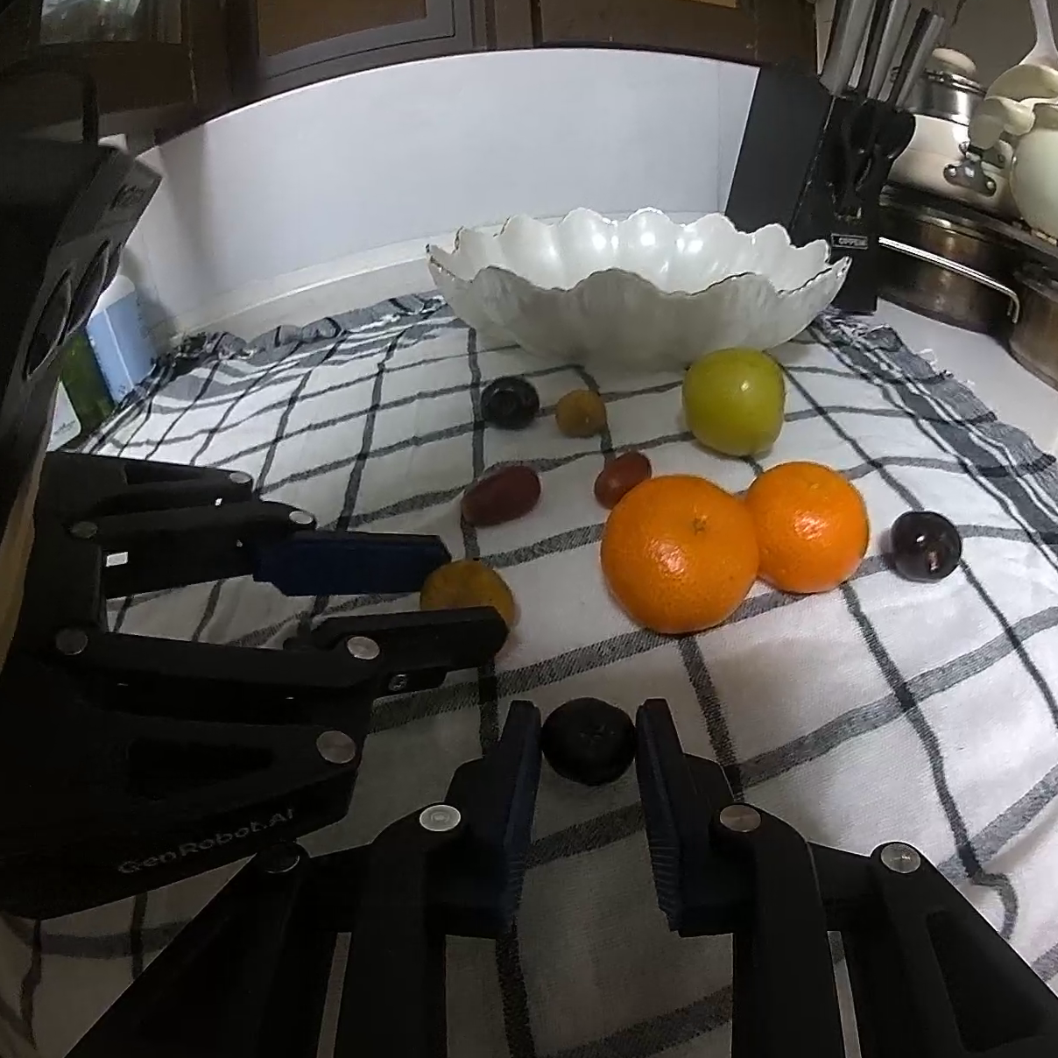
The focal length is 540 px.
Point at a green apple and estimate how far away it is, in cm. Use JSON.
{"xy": [733, 392], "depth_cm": 20.5}
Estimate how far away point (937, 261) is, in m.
0.356
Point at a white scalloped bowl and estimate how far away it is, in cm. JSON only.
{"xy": [645, 293], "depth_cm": 22.4}
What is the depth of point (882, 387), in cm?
28.7
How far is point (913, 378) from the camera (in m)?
0.300
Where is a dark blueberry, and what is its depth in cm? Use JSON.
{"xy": [587, 736], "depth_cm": 11.7}
